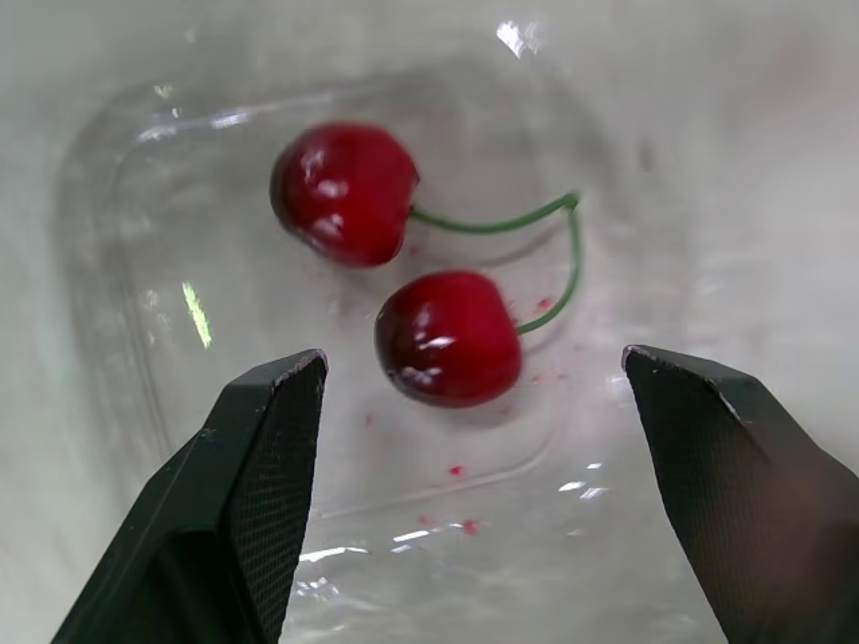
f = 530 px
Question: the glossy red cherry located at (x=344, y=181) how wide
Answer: Around 29 mm.

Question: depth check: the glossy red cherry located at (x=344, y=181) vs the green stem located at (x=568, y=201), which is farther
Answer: The green stem.

